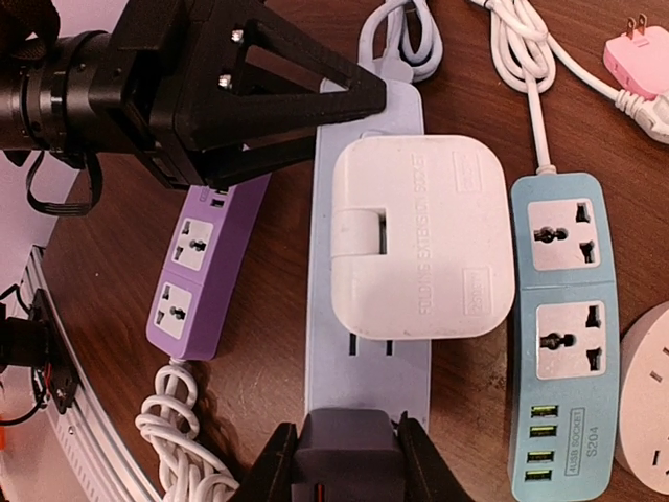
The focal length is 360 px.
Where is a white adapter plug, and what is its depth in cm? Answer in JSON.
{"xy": [423, 246], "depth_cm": 9.6}
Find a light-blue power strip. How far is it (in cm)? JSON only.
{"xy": [568, 355], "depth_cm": 13.0}
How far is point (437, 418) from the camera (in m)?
0.173
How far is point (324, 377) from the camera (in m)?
0.109
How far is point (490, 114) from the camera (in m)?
0.204
